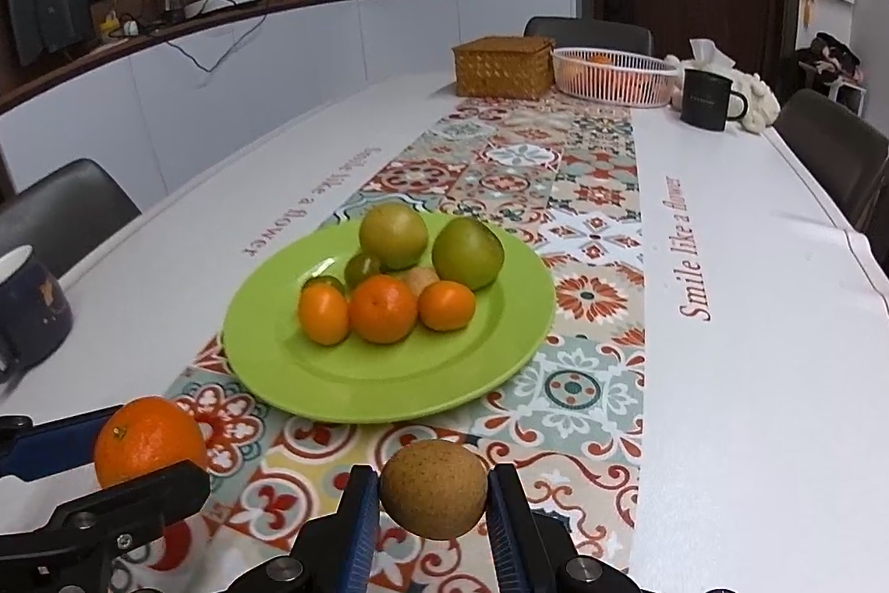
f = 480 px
distance camera the dark blue mug at column 24, row 317
In centimetres, please. Reply in plain English.
Answer: Its depth is about 29.6 cm.
Which of the green plate and the round brown fruit at column 392, row 229 is the camera farther from? Reply in plain English.
Answer: The farther one is the round brown fruit.
check: width of the round brown fruit at column 392, row 229 < 11 cm?
Answer: yes
How far back from the lens is the big orange at column 150, row 433, in centimetres? Reply in plain English.
Answer: The big orange at column 150, row 433 sits about 13.0 cm away.
